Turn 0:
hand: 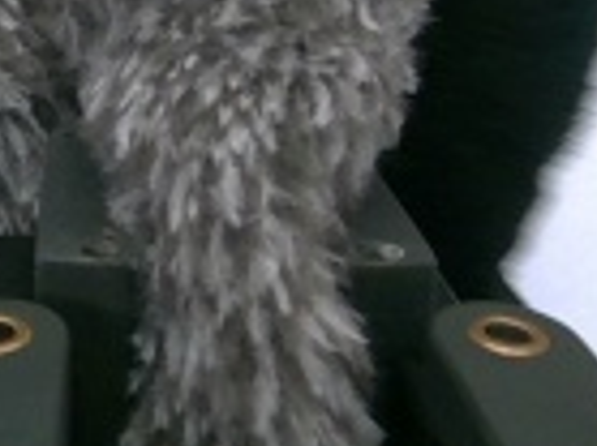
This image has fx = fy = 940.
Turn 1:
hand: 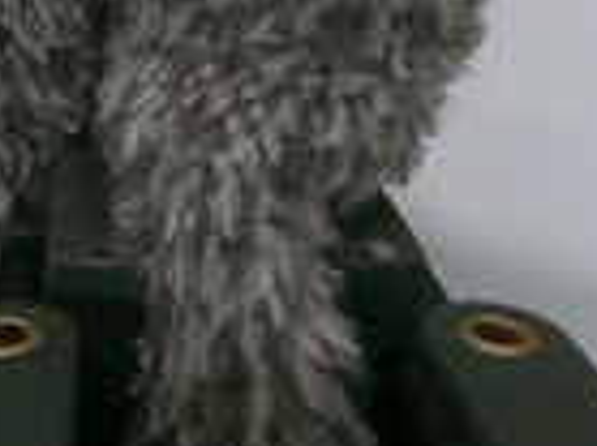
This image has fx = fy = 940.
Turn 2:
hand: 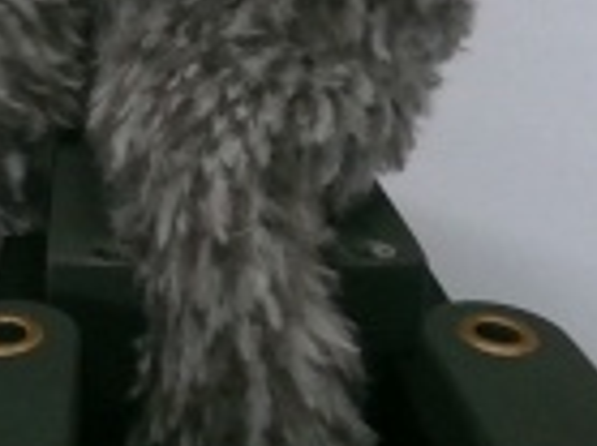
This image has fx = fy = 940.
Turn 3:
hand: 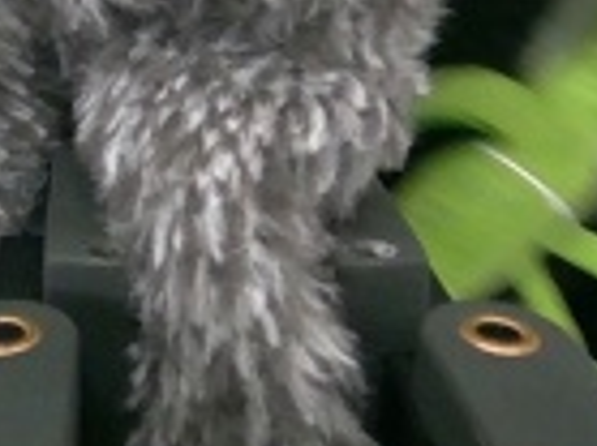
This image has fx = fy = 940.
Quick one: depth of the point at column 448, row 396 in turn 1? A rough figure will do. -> approx. 7 cm
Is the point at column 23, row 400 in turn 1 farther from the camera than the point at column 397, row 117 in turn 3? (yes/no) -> no
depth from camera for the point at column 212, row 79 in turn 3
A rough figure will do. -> approx. 8 cm
